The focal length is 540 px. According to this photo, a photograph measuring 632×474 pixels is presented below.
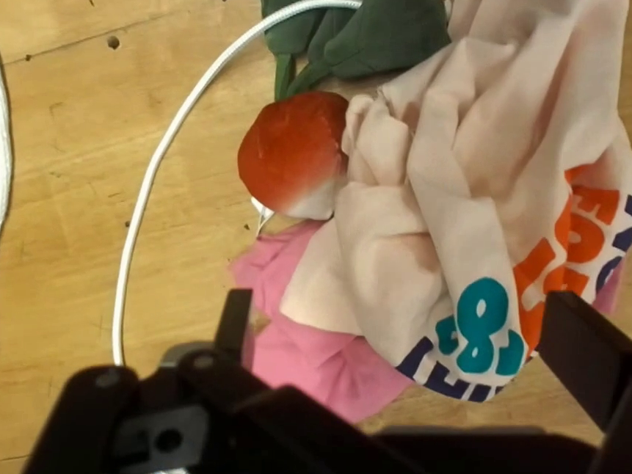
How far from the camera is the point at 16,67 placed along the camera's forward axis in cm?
40.2

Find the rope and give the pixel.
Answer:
[153,161]

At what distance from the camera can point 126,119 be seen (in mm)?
396

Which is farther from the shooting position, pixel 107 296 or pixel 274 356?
pixel 107 296

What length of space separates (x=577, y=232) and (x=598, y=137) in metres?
0.055

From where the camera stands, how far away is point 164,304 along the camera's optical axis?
1.335 ft

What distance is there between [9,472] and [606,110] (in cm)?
51.0

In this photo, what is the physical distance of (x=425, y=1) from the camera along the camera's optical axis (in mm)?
331

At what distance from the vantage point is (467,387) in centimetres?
30.3

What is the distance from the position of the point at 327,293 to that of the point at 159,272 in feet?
0.474

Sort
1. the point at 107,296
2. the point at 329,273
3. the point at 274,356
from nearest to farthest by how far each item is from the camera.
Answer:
the point at 329,273 < the point at 274,356 < the point at 107,296

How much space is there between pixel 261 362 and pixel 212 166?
0.478 feet

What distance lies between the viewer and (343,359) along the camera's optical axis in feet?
1.183

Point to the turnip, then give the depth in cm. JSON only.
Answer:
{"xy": [291, 146], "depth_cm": 31.1}

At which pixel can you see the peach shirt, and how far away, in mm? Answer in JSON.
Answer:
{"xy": [480, 165], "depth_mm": 321}

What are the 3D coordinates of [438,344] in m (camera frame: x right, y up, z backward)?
(0.066, -0.058, -0.294)

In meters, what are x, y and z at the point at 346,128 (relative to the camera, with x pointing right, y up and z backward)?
(0.017, 0.062, -0.308)

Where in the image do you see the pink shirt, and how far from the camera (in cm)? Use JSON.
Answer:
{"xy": [332, 367], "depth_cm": 36.6}

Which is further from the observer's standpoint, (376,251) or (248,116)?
(248,116)

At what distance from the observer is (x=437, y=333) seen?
0.292 m

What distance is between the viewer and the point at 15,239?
1.370 ft
